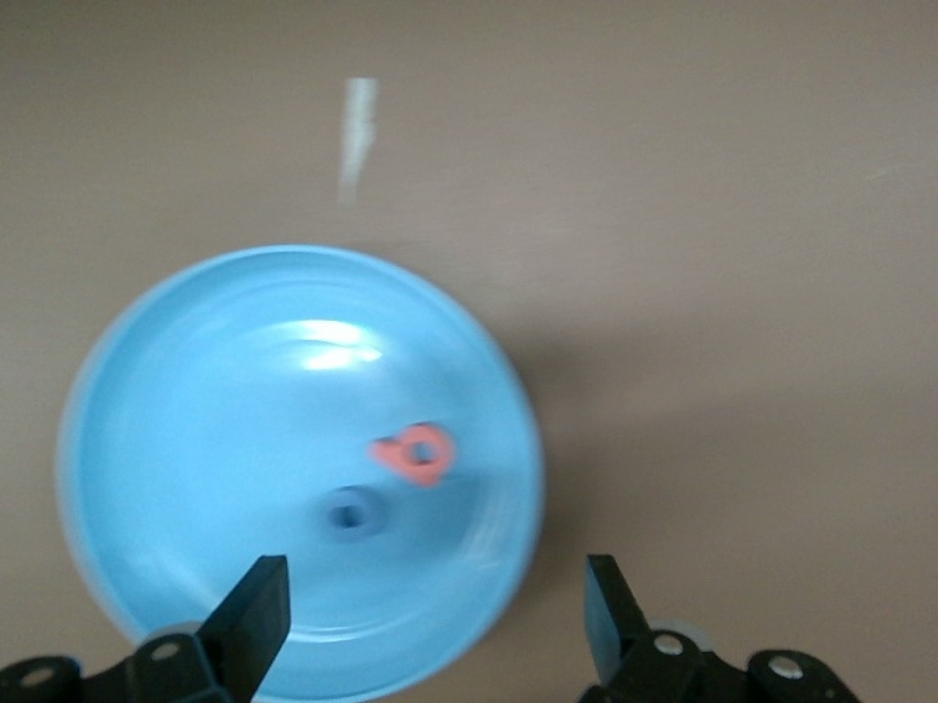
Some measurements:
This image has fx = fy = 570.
Does the end effector need a leftward or rightward shift to align with the blue plate at pixel (x=176, y=425)? Answer: left
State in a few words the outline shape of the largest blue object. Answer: Round, like a circle.
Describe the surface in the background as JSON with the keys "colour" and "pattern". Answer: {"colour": "brownish beige", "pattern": "plain"}
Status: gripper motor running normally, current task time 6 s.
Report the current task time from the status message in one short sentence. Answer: The current task time is 6 s.
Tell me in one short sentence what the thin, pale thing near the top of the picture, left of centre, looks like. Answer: It looks like a narrow, whitish strip or mark on the surface.
